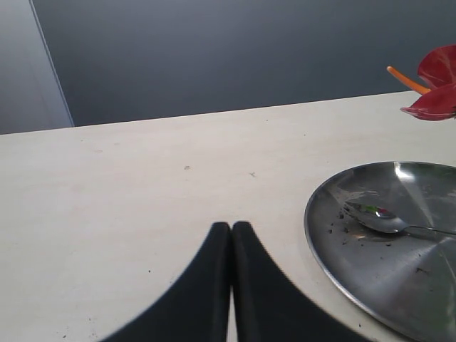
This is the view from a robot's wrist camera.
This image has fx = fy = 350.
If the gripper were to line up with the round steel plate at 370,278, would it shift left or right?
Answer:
right
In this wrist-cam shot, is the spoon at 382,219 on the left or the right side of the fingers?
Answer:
It's right for the spoon at 382,219.
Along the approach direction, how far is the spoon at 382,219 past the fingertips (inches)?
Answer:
Roughly 9.3in ahead of the tips.
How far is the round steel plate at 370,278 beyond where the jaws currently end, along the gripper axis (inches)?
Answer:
Approx. 6.5in.
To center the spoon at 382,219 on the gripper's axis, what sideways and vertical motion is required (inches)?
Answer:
It's 6.6in to the right and 5.1in down in the gripper's frame.
